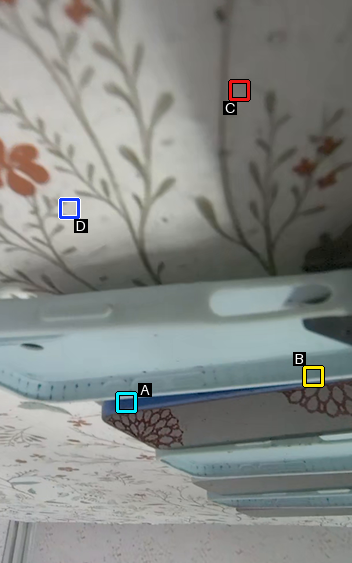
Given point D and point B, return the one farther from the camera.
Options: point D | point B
point B
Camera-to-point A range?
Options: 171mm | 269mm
171mm
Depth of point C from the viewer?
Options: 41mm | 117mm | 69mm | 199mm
69mm
